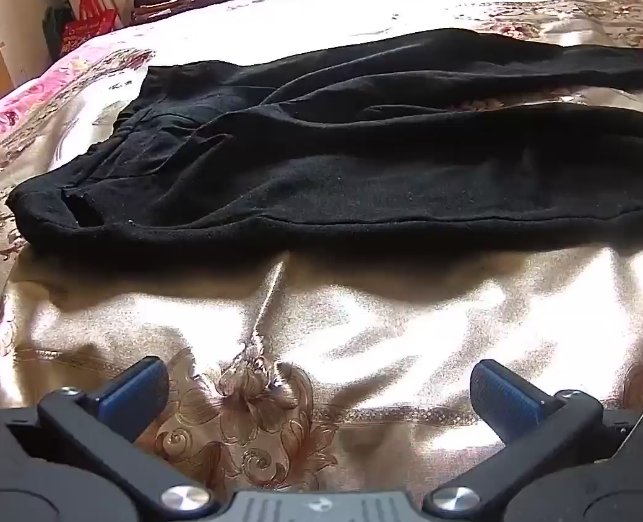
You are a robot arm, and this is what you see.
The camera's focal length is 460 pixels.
The range from the camera to the spot at (504, 388) is four inches.
Of the spot at (238, 45) and the spot at (535, 214), the one in front from the camera's view is the spot at (535, 214).
The picture puts the spot at (315, 2) at a depth of thirty-eight inches.
The straight-line distance between the spot at (371, 501) and the spot at (608, 10) is thirty-seven inches.
The vector from the spot at (315, 2) to the spot at (620, 315) has a length of forty inches.
Of the two, the spot at (371, 501) and the spot at (620, 315), the farther is the spot at (620, 315).
The spot at (608, 10) sits twenty-five inches from the camera.
